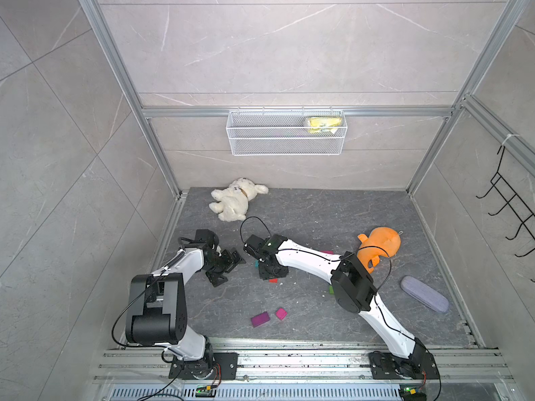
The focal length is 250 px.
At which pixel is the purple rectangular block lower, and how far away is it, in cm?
(257, 320), 83.7 cm
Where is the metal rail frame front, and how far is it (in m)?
(121, 375), 0.737 m
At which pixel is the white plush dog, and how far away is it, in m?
(230, 205), 1.043 m
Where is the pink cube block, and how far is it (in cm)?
(281, 314), 84.6 cm
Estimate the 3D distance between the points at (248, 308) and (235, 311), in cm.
4.6
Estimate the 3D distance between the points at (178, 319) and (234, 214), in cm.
62.5
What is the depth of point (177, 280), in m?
0.476
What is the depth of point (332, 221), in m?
1.116
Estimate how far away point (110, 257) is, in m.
0.802
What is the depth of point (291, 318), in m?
0.844
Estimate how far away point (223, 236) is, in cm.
106.4
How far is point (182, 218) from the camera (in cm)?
113.0
